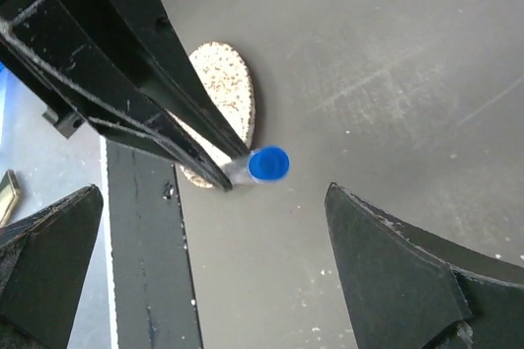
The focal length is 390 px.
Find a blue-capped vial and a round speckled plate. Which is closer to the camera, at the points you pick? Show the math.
Blue-capped vial: pixel (267, 164), depth ≈ 14.3 cm
Round speckled plate: pixel (221, 70), depth ≈ 41.8 cm
Depths: 14.3 < 41.8
Closer: blue-capped vial
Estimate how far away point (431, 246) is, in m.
0.09
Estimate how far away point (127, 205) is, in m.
0.47
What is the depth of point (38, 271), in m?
0.10
